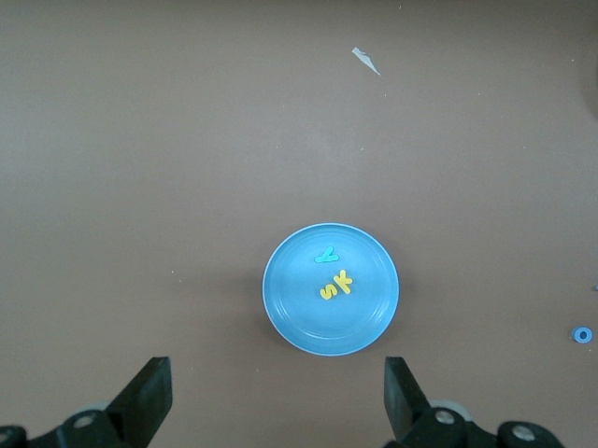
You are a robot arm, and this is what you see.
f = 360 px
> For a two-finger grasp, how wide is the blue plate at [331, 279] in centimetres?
about 19.6 cm
